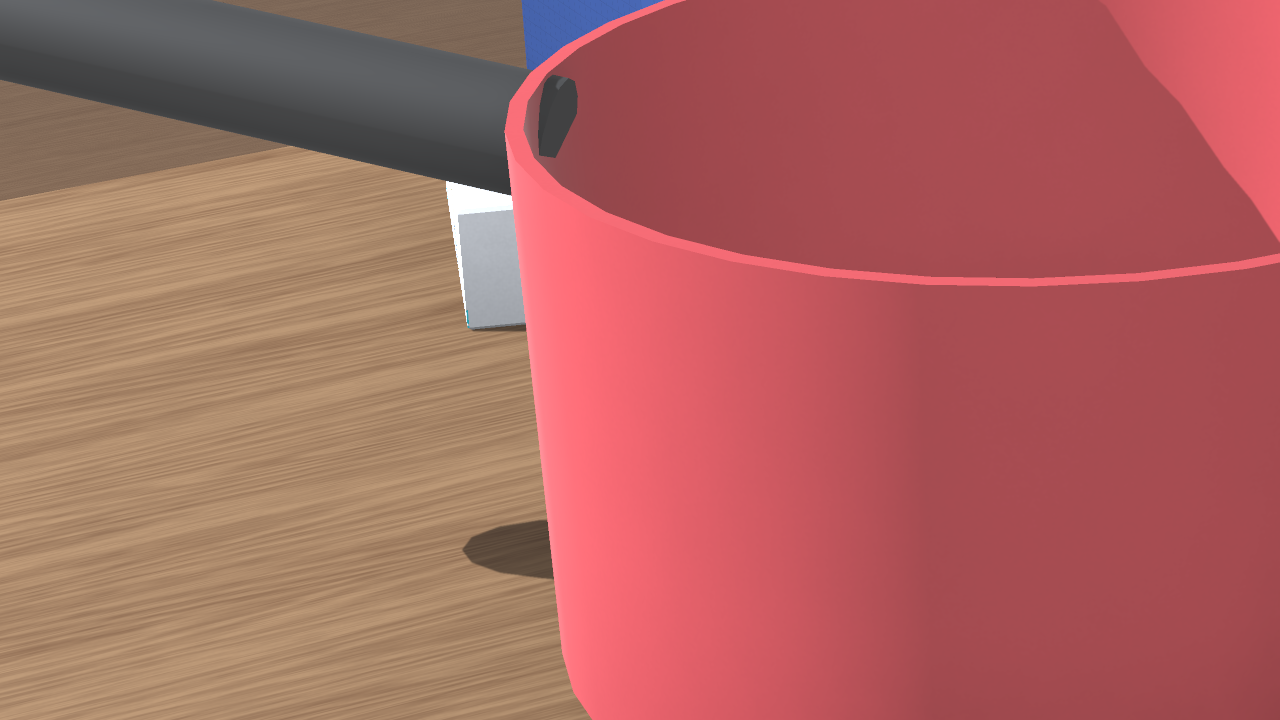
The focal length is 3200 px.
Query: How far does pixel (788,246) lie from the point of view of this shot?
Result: ~602 millimetres
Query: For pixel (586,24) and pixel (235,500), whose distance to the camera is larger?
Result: Pixel (586,24)
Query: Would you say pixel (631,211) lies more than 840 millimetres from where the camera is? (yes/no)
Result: No
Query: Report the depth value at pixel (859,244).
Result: ~608 millimetres
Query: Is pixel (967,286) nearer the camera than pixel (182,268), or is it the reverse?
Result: Pixel (967,286)
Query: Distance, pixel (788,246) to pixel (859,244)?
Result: ~15 millimetres
